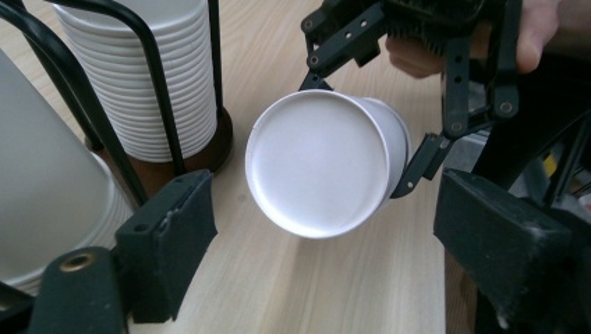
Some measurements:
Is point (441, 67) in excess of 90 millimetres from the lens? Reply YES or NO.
YES
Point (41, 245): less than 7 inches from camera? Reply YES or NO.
YES
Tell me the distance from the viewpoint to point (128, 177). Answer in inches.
6.0 inches
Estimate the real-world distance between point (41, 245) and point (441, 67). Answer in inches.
8.7 inches
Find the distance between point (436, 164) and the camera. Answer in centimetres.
15.6 centimetres
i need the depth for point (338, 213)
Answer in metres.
0.114 metres
